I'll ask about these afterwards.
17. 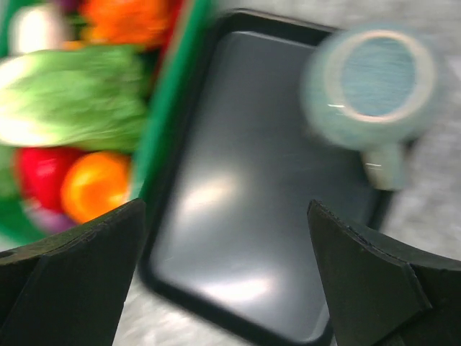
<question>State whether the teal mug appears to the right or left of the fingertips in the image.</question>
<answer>right</answer>
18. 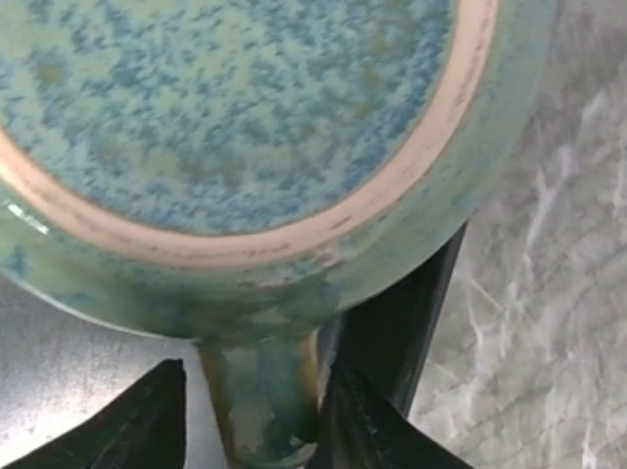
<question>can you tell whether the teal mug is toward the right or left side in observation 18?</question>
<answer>left</answer>
